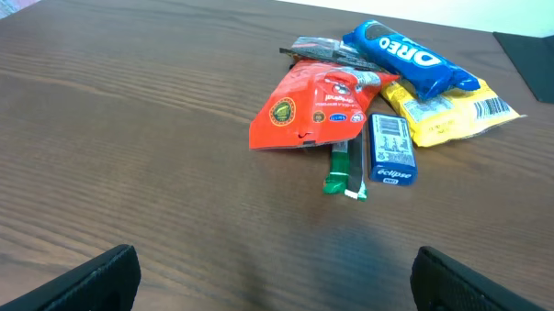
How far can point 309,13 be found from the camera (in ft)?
1.752

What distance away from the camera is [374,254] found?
0.761 ft

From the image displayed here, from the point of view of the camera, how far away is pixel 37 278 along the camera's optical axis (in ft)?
0.676

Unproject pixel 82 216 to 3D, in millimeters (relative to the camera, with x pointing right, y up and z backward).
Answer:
(-159, -50, -240)

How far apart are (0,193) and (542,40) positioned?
0.768 m

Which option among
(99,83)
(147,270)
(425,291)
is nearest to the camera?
(425,291)

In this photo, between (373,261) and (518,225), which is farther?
(518,225)

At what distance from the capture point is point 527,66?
0.444 metres

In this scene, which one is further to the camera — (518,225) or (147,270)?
(518,225)

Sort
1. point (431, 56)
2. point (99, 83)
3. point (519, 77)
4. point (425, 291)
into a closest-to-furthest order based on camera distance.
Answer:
1. point (425, 291)
2. point (431, 56)
3. point (99, 83)
4. point (519, 77)

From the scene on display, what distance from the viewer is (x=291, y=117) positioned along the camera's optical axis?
0.875ft

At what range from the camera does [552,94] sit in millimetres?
396

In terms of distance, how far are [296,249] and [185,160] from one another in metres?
0.136

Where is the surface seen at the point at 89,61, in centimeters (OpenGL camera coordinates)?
(-25.0, 12.5, -39.3)

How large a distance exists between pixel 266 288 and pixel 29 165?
9.70 inches

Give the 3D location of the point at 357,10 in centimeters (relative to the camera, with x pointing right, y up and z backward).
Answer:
(15.0, 27.0, -55.3)

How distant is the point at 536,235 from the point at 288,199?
211mm

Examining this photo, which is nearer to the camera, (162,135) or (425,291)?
(425,291)

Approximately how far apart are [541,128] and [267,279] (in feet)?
1.193

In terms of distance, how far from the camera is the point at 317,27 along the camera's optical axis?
19.51 inches

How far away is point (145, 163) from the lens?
0.922 ft

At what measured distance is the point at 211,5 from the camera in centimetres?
53.5

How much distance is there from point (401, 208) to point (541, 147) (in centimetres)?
19.9
